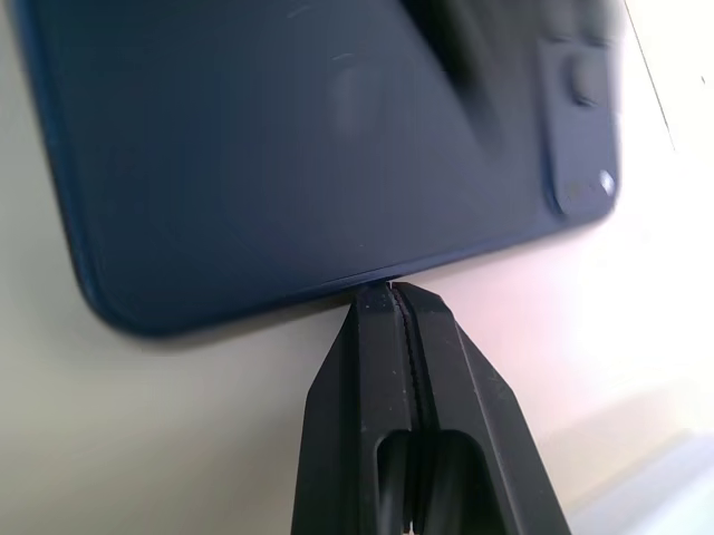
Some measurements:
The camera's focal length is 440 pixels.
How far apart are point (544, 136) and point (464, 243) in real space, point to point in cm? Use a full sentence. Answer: The vector from point (544, 136) to point (464, 243) has a length of 4.7 cm.
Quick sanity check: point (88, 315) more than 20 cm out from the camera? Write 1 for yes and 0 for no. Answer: 0
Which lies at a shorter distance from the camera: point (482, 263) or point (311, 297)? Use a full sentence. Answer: Between point (482, 263) and point (311, 297), the lens is nearest to point (311, 297).
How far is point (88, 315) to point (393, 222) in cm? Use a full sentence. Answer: Going straight from point (88, 315) to point (393, 222) covers 6.2 cm.
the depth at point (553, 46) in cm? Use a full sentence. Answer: The distance between the camera and point (553, 46) comes out to 12.8 cm.
